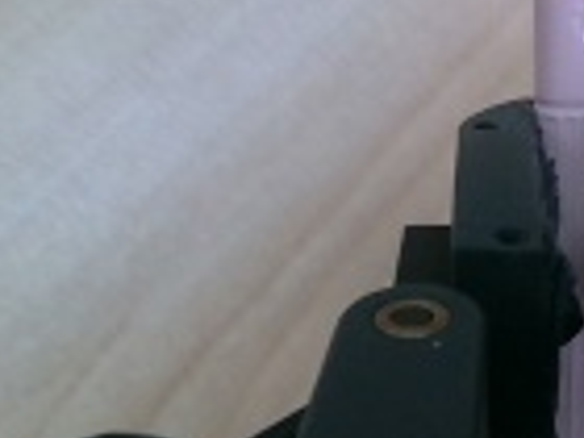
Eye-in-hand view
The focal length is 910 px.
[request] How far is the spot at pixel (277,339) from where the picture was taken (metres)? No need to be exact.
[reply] 0.16 metres from the camera.
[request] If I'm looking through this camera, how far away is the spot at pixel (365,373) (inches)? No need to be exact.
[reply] The depth is 3 inches.
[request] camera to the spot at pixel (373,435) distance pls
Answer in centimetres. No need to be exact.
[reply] About 6 centimetres from the camera.
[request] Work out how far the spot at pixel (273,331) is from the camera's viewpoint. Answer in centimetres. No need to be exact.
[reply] 16 centimetres, roughly.
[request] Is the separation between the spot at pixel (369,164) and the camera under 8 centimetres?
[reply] no
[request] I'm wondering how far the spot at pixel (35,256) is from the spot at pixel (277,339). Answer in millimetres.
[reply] I get 41 millimetres.
